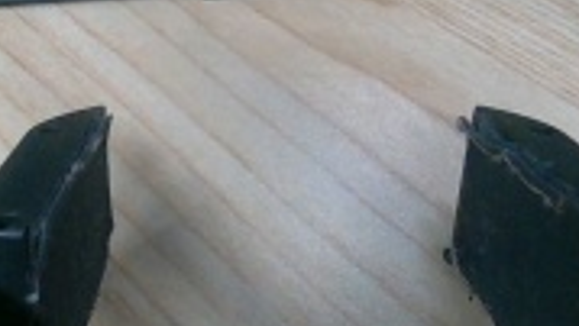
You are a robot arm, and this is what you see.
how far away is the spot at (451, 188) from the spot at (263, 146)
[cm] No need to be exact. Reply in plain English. Measured in 3D, the distance from the spot at (263, 146) to the spot at (451, 188) is 3 cm.
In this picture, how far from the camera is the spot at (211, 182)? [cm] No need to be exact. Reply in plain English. The range from the camera to the spot at (211, 182) is 12 cm.
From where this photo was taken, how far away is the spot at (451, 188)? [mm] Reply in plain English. The camera sees the spot at (451, 188) at a depth of 118 mm.
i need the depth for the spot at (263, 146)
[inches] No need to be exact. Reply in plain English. Along the camera's viewing axis, the spot at (263, 146) is 5 in out.
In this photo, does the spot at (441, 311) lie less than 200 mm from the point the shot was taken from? Yep.
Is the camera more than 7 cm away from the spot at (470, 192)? Yep.
